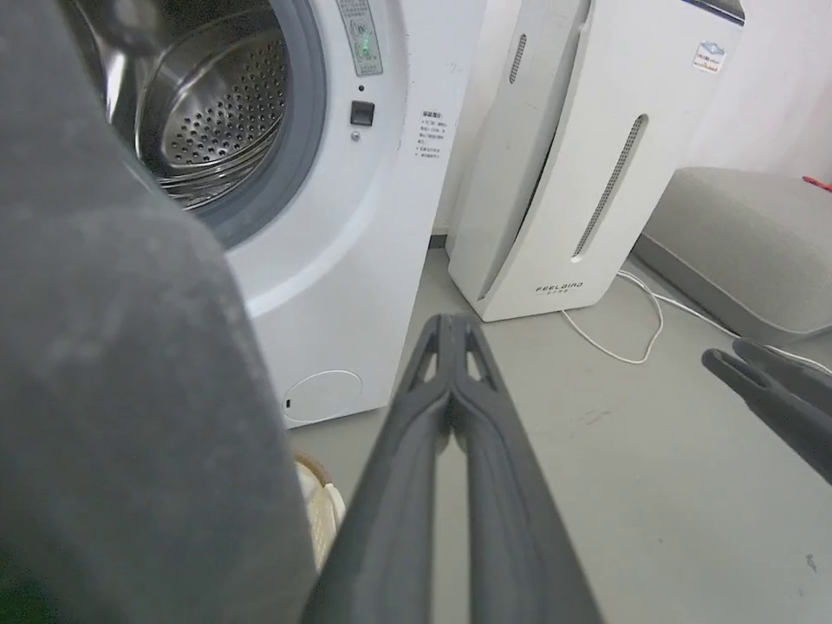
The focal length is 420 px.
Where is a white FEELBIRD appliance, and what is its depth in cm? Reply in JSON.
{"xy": [613, 68], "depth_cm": 65.1}
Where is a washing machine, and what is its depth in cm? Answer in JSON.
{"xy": [200, 87], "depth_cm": 62.3}
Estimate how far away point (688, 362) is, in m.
1.034
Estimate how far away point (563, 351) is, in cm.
96.4
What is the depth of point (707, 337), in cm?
114.0
